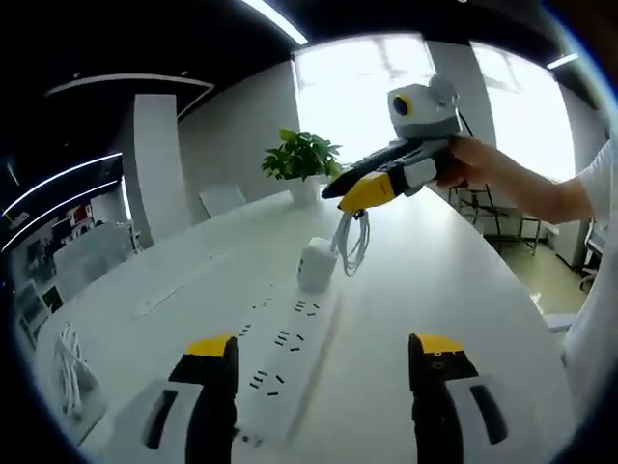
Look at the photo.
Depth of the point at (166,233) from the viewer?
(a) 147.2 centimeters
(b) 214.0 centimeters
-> (b)
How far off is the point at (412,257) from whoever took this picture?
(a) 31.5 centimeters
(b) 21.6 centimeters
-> (a)
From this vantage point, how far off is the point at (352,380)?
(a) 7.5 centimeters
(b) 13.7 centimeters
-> (b)
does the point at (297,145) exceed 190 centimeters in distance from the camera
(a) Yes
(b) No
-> (b)
